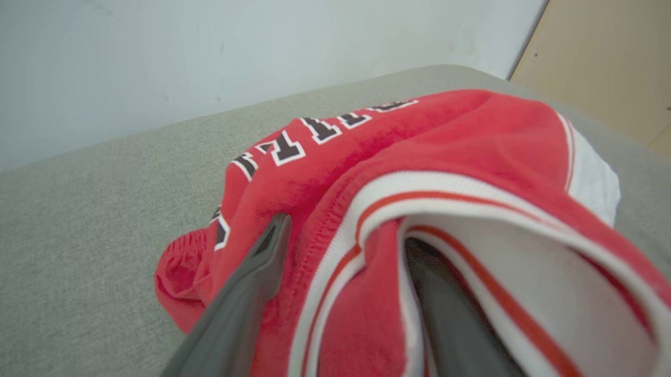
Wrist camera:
Depth estimate for pixel (598, 129), please. I need it in m. Just the number.
0.296

Tell me the distance from the viewpoint to pixel (466, 43). I need it in m. Just the number.
0.843

Is pixel (183, 203) more in the foreground than pixel (539, 68)? (Y/N)
Y.

As seen in the photo, which lies farther from the camera: pixel (388, 58) or pixel (516, 76)?
pixel (516, 76)

Estimate the distance between the camera and pixel (417, 15). I need it in m. Just the number.
0.659

